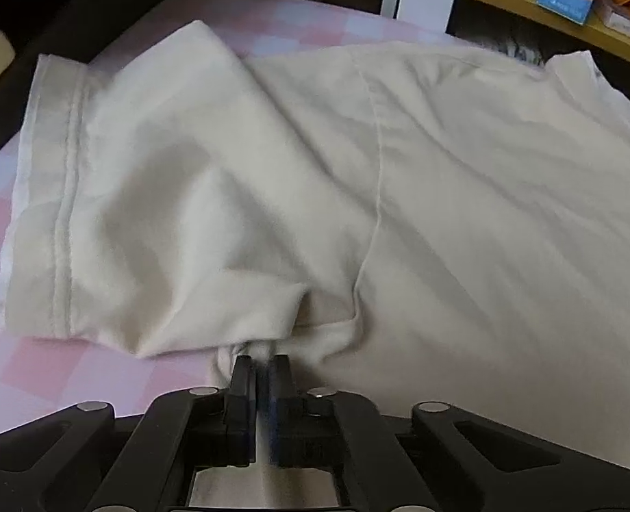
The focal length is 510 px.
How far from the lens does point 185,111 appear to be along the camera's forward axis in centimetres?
22.2

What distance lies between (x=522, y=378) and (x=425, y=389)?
40 mm

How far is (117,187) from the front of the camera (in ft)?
0.63

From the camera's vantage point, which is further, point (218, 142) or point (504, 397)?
point (218, 142)

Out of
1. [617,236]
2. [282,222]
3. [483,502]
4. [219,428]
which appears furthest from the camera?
[617,236]

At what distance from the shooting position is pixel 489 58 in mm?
308

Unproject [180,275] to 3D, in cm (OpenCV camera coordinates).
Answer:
(-4.8, 0.7, 18.0)

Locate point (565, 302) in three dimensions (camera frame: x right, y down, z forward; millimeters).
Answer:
(109, 20, 203)

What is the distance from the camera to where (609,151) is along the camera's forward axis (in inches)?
10.76

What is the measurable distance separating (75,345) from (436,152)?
0.599 feet

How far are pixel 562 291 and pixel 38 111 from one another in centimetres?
26.0

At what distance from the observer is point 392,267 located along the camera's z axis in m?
0.20

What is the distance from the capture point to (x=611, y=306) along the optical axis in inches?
8.08

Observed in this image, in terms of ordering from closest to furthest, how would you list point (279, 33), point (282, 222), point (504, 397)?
point (504, 397), point (282, 222), point (279, 33)

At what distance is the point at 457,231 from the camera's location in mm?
219

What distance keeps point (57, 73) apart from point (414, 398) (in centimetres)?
23.0

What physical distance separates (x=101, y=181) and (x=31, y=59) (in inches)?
3.71

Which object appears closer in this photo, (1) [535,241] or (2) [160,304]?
(2) [160,304]

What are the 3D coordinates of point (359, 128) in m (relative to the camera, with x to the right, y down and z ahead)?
(0.023, -0.062, 0.247)

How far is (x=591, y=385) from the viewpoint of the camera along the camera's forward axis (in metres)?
0.18

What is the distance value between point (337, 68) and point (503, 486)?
250 mm

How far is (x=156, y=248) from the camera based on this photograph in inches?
7.34
